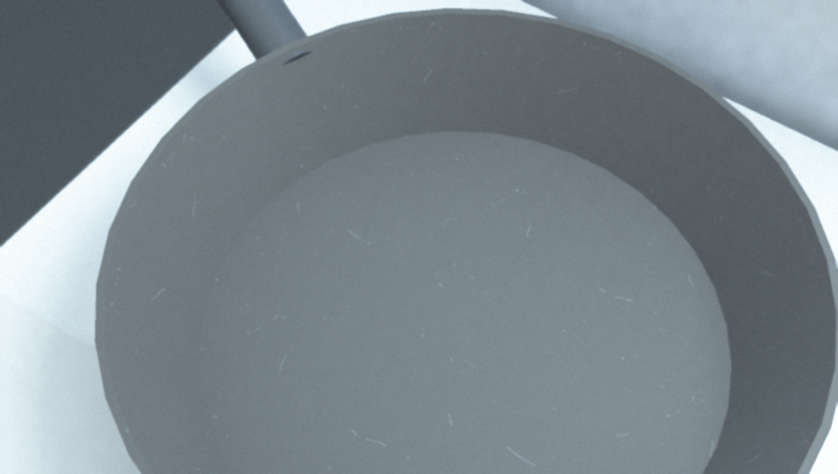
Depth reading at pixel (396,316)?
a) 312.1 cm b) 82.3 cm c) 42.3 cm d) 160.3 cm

c)

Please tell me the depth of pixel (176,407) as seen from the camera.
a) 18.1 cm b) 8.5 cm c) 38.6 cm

c)

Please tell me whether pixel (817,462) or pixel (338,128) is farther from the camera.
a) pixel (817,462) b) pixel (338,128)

b)

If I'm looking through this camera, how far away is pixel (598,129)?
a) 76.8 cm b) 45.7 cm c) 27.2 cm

b)

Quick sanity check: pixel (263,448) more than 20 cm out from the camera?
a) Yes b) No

a)

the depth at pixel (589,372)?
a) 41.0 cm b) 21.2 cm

a)

